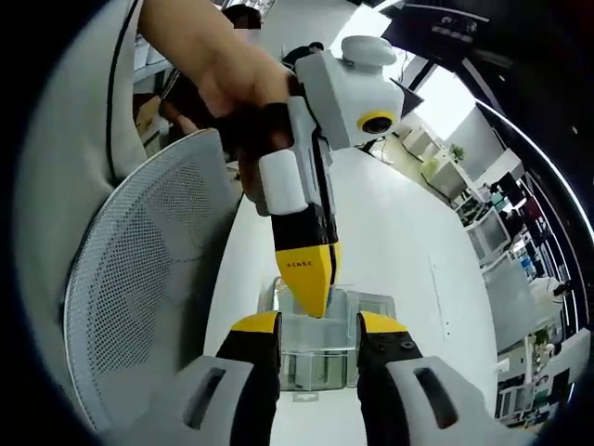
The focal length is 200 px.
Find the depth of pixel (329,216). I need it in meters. 0.140 m.
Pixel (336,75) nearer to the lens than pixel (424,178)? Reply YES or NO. YES.
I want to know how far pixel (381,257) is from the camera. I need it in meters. 0.454 m.
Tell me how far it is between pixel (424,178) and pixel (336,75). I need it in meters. 4.221 m.
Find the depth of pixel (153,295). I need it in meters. 0.177 m.
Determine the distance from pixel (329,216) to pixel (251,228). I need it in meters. 0.239 m.
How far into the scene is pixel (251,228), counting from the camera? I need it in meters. 0.344 m.
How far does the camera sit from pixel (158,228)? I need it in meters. 0.185 m.
